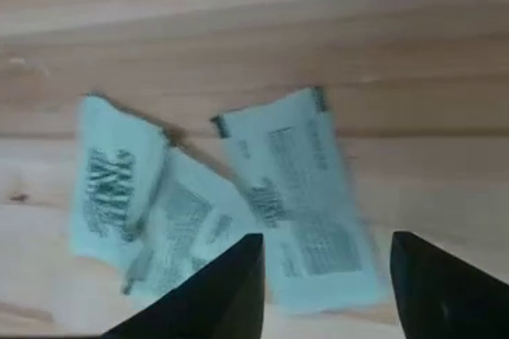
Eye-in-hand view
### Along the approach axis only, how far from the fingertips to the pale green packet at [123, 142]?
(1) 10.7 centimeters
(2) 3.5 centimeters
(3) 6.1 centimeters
(2) 3.5 centimeters

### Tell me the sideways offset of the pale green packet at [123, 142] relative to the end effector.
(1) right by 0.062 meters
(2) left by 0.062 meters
(2) left by 0.062 meters

